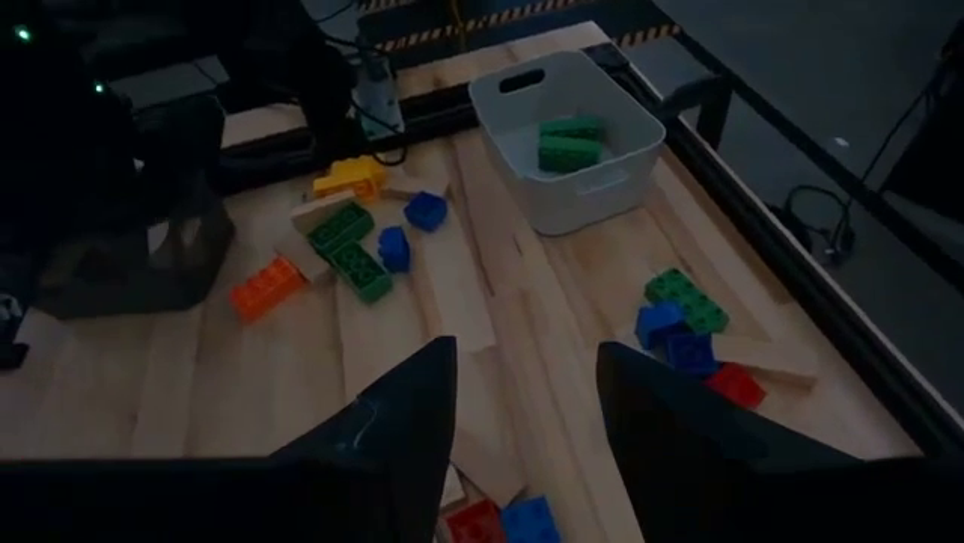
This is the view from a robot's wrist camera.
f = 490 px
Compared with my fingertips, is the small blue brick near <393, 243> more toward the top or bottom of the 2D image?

The small blue brick near <393, 243> is closer to the top edge than the fingertips.

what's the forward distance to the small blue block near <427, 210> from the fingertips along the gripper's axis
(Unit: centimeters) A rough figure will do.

Approximately 40 centimeters.

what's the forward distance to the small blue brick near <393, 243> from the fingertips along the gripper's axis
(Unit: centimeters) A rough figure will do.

Approximately 35 centimeters.

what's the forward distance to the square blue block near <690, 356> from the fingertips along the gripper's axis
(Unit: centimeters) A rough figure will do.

Approximately 23 centimeters.

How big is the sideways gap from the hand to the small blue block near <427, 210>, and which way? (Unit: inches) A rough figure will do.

Maybe 3 inches left.

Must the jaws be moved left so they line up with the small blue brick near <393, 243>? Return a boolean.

true

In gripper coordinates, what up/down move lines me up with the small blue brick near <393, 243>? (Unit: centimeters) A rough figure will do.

Shift 8 centimeters down.

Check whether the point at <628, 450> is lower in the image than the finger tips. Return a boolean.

True.

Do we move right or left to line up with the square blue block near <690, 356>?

Looks like right.

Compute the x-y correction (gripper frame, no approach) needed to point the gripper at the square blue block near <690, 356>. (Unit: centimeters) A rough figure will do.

Move 14 centimeters right and 13 centimeters down.

